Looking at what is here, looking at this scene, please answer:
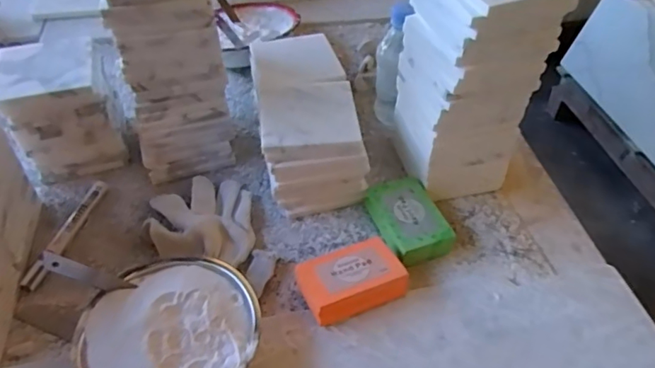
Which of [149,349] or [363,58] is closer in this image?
[149,349]

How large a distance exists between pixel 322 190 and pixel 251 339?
19.8 cm

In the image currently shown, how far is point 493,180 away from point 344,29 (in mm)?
392

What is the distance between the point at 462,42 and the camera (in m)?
0.438

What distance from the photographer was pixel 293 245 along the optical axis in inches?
22.25

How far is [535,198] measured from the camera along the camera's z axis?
622 millimetres

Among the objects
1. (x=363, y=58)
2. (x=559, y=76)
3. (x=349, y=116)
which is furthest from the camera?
(x=559, y=76)

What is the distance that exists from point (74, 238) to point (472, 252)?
429 mm

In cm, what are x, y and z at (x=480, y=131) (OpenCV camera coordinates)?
(15.9, -5.4, 54.5)

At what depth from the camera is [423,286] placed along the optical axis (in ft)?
1.728

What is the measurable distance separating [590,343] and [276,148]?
1.130 feet

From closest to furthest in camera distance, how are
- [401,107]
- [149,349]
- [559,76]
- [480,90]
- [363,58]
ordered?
1. [149,349]
2. [480,90]
3. [401,107]
4. [363,58]
5. [559,76]

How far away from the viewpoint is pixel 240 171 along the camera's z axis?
2.091ft

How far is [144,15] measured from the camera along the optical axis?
50.8 cm

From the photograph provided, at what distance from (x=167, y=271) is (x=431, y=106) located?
0.298 meters

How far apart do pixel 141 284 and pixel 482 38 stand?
1.201 ft

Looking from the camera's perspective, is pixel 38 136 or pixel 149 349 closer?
pixel 149 349

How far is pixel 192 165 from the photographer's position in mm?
631

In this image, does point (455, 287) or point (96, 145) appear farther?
point (96, 145)

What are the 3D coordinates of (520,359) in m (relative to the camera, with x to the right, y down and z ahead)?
(0.172, 0.156, 0.467)

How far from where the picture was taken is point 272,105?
0.556 meters

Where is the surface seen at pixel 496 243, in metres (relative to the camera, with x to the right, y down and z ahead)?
(0.182, 0.064, 0.567)

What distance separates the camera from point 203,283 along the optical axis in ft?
1.537
